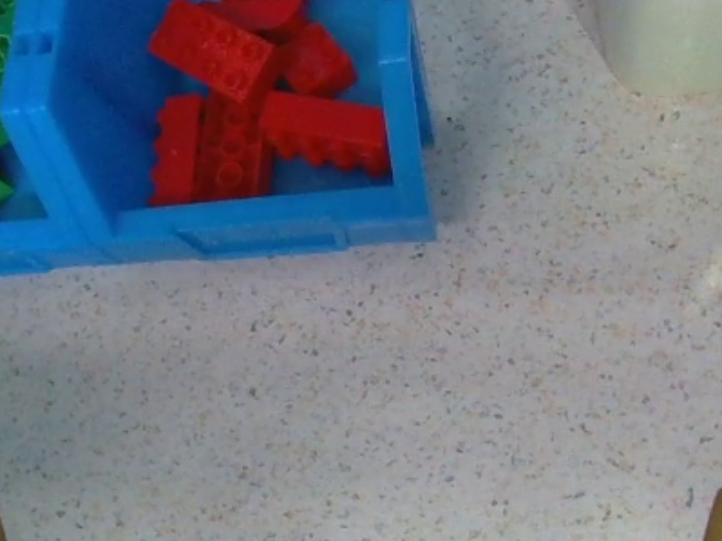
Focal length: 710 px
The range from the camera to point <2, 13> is 42.5 cm.
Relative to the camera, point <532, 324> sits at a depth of 31.8 cm.
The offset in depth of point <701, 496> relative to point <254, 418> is -4.7 cm.
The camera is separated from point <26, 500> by 34.1 cm.
